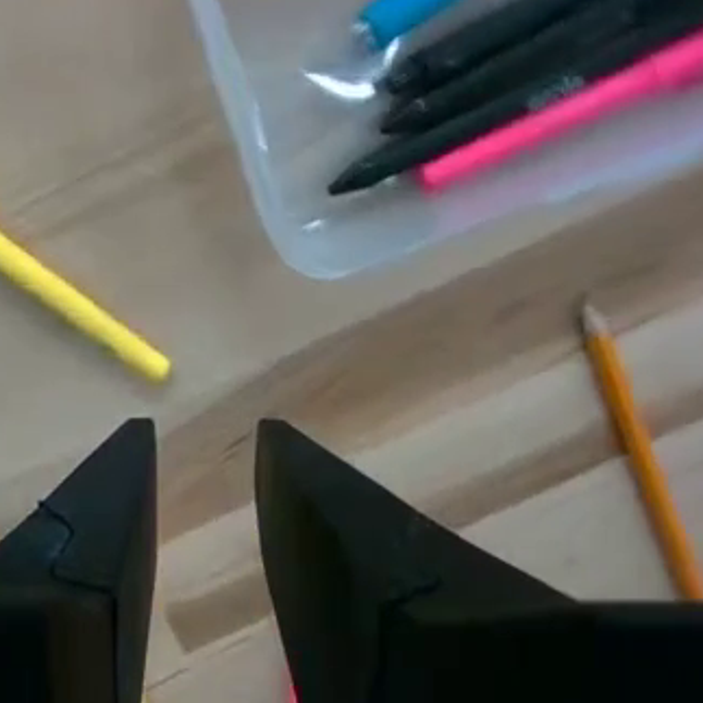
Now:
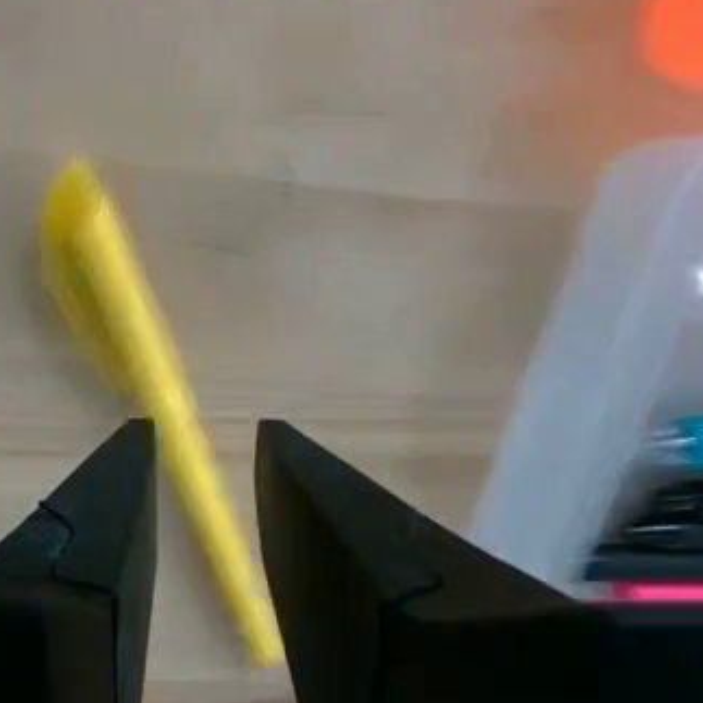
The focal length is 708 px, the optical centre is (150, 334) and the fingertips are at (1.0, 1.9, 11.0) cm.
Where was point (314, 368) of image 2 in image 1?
[54, 142]
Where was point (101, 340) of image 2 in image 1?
out of view
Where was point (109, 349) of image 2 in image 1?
out of view
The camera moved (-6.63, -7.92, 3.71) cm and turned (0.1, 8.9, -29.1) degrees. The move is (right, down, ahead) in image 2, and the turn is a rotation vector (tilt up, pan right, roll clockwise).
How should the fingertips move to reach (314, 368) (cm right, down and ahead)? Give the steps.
Match in image 1: (54, 142)
Lens distortion: small
Without the rotation = (54, 142) rotated by (-0.1, -8.9, 29.1) degrees = (53, 88)
Disparity in y = 88 − 368 = -280 px
Pixels from centre = 88 − 334 = -246 px
Depth = (focal length × move down − pixels from centre × move ahead) / disparity = (708 × (-7.92) − (-246) × 3.71) / (-280) = (-5607.36 − (-912.66)) / (-280) = -4694.7 / (-280) = 16.8 cm
Right of the camera = (x − centre x) × depth / focal length = (314 − 150) × 16.8 / 708 = 3.9 cm
Down from the camera = (y − centre y) × depth / focal length = (368 − 334) × 16.8 / 708 = 0.8 cm
From the fingertips = (right, down, depth) − fingertips = (3.9, 0.8, 16.8) − (1.0, 1.9, 11.0) = (2.9, -1.1, 5.8) cm
Between the fingers? no
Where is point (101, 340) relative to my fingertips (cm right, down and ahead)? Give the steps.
Match in image 1: out of view, so can't triangulate
Depth by eye ≈ 15.5 cm
Right of the camera = (x − centre x) × depth / focal length = (101 − 150) × 15.5 / 708 = -1.1 cm
Down from the camera = (y − centre y) × depth / focal length = (340 − 334) × 15.5 / 708 = 0.1 cm
From the fingertips = (right, down, depth) − fingertips = (-1.1, 0.1, 15.5) − (1.0, 1.9, 11.0) = (-2.1, -1.8, 4.5) cm
Between the fingers? no
